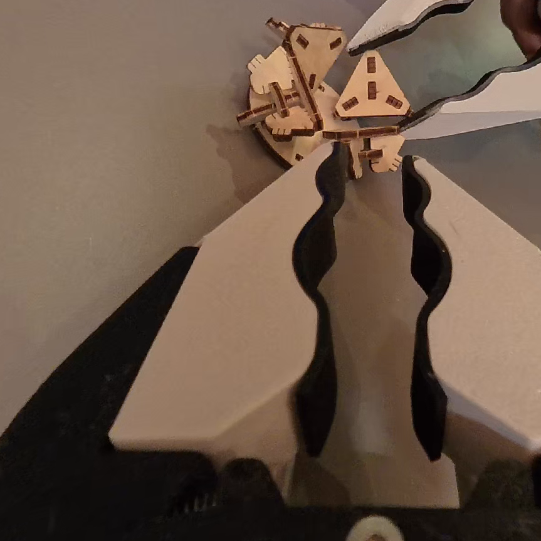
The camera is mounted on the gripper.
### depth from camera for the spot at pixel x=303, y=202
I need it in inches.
4.3 in

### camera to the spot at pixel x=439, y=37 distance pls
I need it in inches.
11.4 in

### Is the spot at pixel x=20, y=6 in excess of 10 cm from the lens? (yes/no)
Yes

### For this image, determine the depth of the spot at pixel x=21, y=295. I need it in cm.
13.5 cm

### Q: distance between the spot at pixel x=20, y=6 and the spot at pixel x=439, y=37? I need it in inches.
9.1 in

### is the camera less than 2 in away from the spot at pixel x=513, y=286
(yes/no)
No

